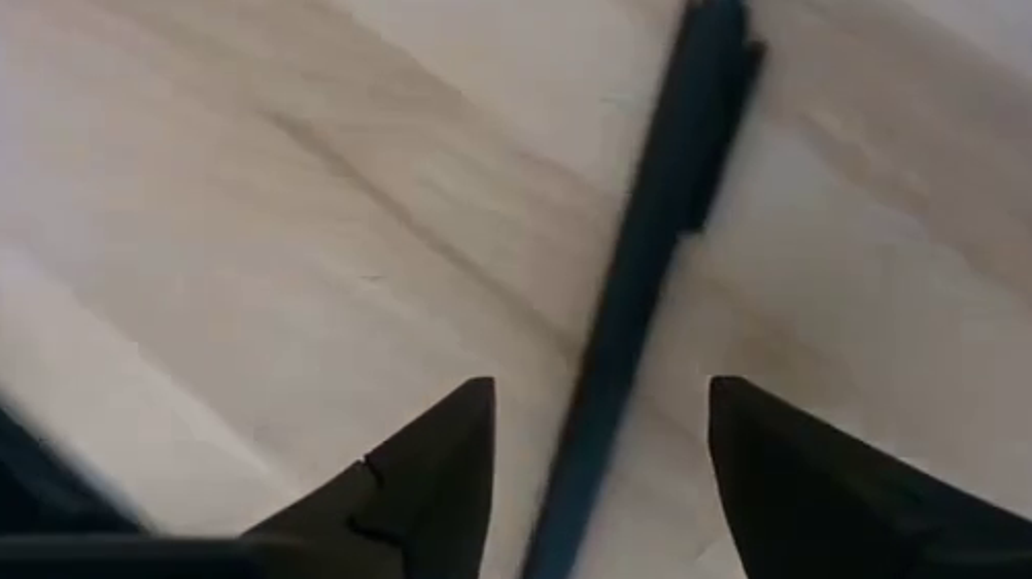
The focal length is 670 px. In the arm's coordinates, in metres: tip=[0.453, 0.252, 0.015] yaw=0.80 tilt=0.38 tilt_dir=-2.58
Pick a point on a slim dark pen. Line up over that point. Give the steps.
Slim dark pen: at (647, 242)
Spot straight below the gripper: (613, 383)
Offset right in the image ~ 0.005 m
Offset up in the image ~ 0.025 m
Image right, in the arm's axes = (cos(yaw), sin(yaw)) = (cos(0.80), sin(0.80)) = (0.697, 0.717)
Image up, in the arm's axes = (-sin(yaw), cos(yaw)) = (-0.717, 0.697)
Move = offset right * image right + offset up * image up = 0.005 * (0.697, 0.717) + 0.025 * (-0.717, 0.697) = (-0.014, 0.021) m
New position = tip + move = (0.453, 0.252) + (-0.014, 0.021) = (0.439, 0.273) m
Length of the move = sqrt((-0.014)**2 + 0.021**2) = 0.025 m
Lined up already (within 0.02 m)? 0.025 >= 0.02, so no
